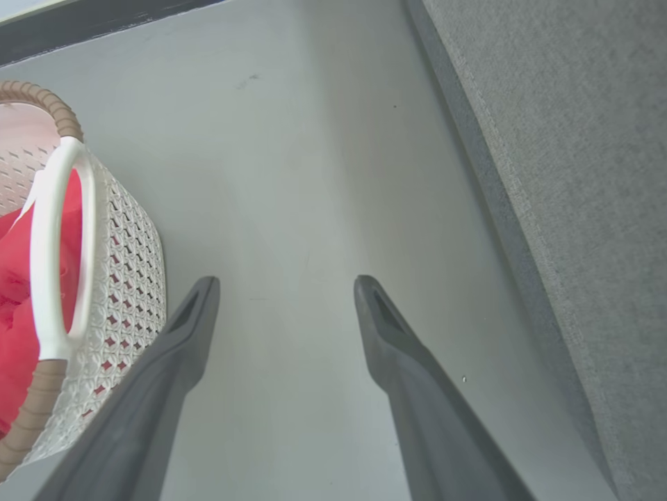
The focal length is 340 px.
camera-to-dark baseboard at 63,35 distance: 390 mm.
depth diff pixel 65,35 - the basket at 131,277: 182 mm.
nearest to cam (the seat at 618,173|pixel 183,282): The seat at 618,173.
